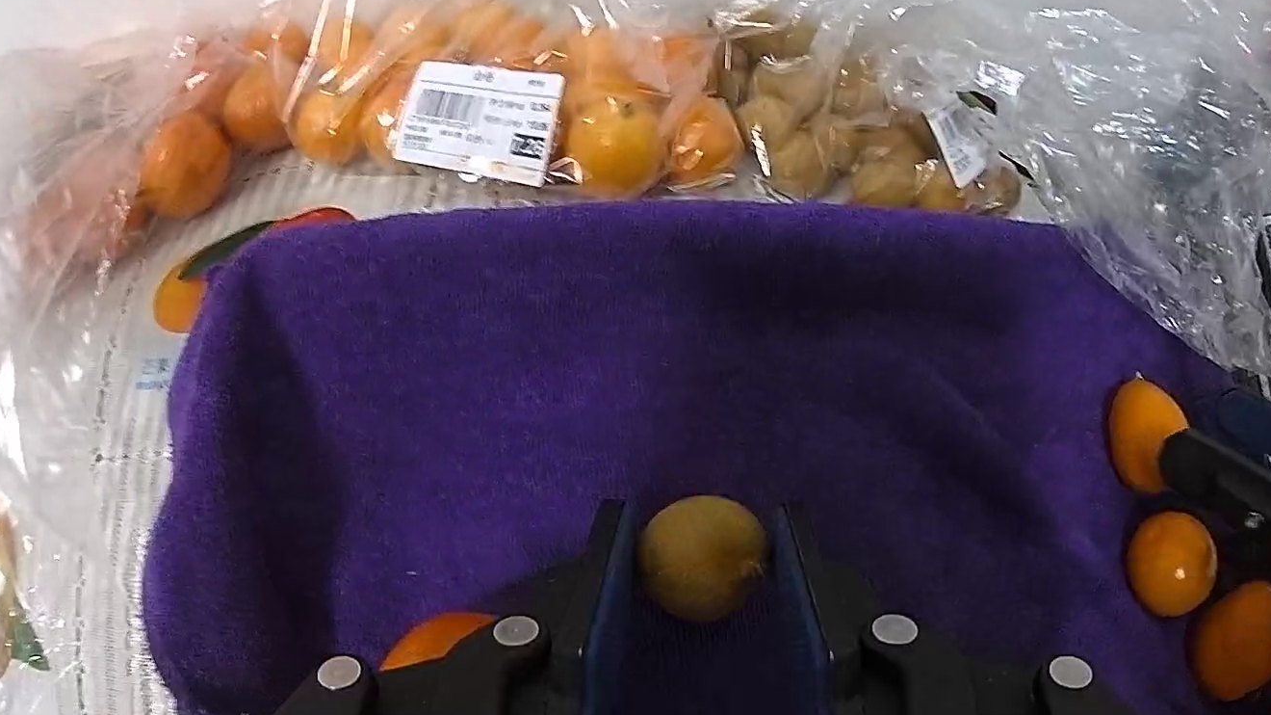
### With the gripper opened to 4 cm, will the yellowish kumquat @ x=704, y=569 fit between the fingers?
yes

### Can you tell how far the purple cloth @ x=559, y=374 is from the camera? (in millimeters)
150 mm

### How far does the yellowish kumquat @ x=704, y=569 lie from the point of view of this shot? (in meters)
0.11 m

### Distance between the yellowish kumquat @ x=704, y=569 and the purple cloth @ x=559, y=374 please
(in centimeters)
7 cm

